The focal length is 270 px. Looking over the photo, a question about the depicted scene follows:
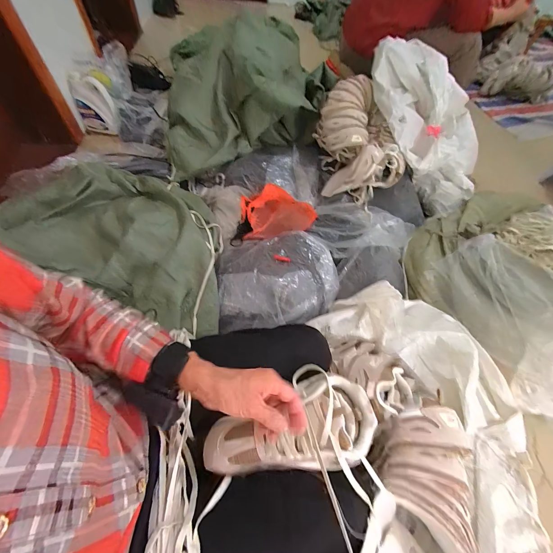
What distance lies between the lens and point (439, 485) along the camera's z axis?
394 mm

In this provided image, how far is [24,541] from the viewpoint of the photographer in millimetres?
156

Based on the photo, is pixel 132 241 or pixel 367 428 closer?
pixel 367 428

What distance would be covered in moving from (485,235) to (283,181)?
2.404ft

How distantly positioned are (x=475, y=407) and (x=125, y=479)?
81.0 cm

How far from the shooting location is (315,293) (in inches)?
30.47

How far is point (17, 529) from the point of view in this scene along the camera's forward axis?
0.156 meters

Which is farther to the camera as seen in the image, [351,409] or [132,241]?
[132,241]

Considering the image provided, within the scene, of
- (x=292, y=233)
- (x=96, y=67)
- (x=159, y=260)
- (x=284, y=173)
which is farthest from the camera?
(x=96, y=67)

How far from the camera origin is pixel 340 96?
0.930m

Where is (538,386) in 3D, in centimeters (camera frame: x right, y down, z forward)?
(75.6, 31.8, 77.1)

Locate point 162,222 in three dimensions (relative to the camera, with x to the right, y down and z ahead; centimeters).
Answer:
(-34.5, -16.4, 80.7)

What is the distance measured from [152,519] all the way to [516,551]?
0.779m

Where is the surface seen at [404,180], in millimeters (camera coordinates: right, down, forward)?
(531, -399, 1107)

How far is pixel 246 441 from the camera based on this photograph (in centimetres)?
37.1

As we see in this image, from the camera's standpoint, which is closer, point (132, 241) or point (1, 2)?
point (132, 241)

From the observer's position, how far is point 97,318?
314 mm

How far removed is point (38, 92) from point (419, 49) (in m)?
1.536

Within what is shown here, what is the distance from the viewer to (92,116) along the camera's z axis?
125.6cm

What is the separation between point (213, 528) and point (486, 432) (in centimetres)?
74.2

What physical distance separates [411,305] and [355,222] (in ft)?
1.148

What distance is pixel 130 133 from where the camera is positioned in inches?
50.52

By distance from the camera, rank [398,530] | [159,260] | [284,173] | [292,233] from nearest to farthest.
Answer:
[398,530], [159,260], [292,233], [284,173]
